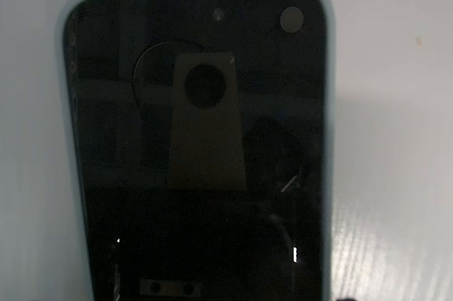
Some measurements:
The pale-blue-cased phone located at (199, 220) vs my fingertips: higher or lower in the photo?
In the photo, the pale-blue-cased phone located at (199, 220) appears higher than the fingertips.
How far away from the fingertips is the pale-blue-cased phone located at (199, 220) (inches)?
It measures 1.0 inches.
